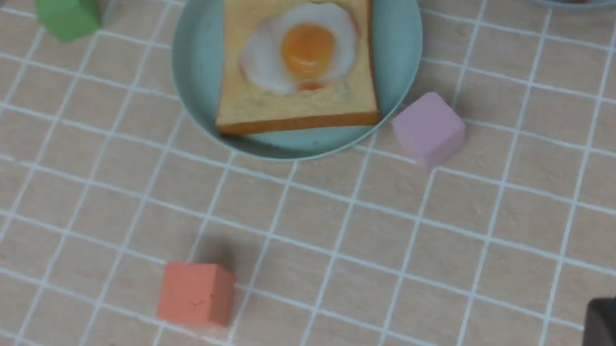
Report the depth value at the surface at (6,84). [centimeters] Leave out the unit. 54.0
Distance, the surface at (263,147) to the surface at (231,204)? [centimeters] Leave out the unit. 4.7
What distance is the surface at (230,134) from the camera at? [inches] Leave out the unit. 18.7
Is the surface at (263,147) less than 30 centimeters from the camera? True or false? False
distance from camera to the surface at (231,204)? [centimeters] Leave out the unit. 46.6
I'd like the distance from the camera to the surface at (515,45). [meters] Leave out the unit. 0.459
